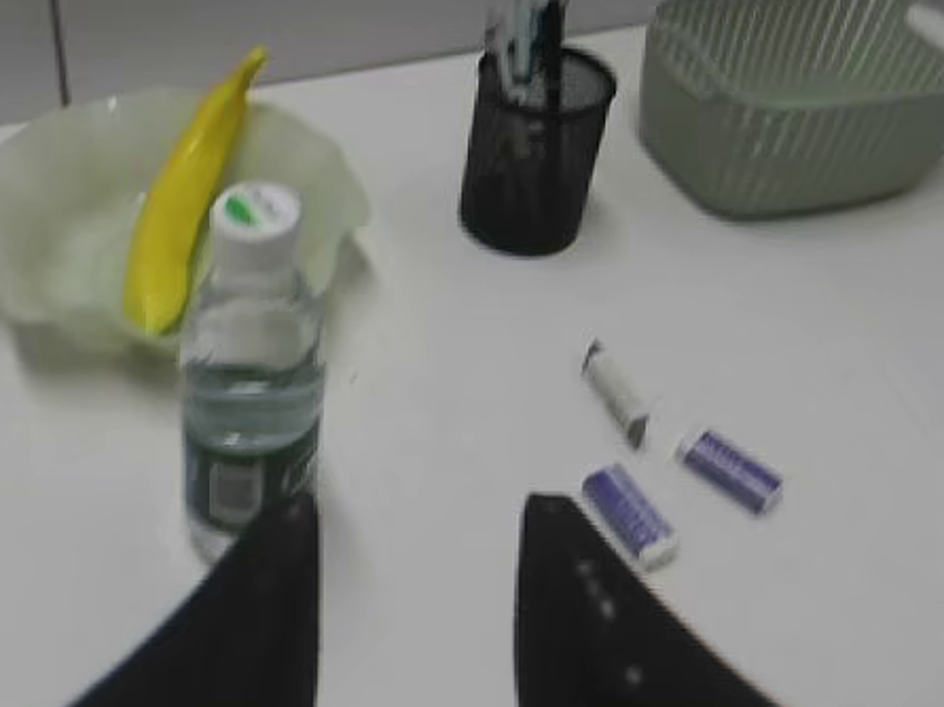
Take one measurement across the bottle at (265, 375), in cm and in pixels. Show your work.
Real size ≈ 5.4 cm
Edges: (180, 375), (322, 375)
Size in pixels = 322 - 180 = 142 px
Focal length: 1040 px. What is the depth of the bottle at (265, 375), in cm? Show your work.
Depth = focal length × real size / size in pixels = 1040 × 5.4 / 142 = 39.5 cm
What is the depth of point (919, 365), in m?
0.559
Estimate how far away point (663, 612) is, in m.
0.091
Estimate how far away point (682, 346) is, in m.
0.557
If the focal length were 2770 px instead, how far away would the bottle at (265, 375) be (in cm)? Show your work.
Depth = focal length × real size / size in pixels = 2770 × 5.4 / 142 = 105.3 cm
